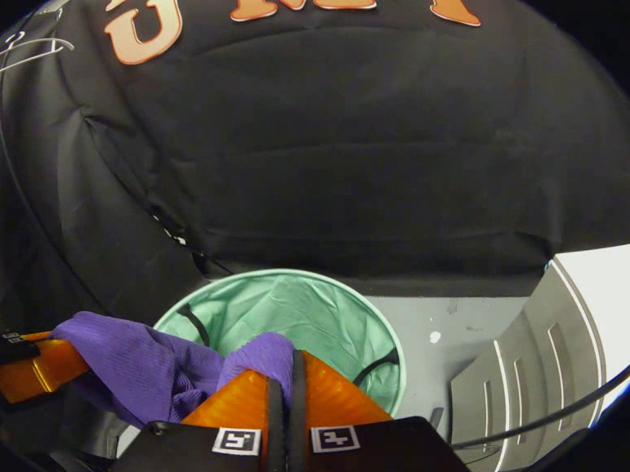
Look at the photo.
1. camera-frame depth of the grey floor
36.3 inches
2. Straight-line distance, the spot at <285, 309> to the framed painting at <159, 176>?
Not in the image
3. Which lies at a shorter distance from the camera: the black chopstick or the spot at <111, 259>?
Black chopstick not visible
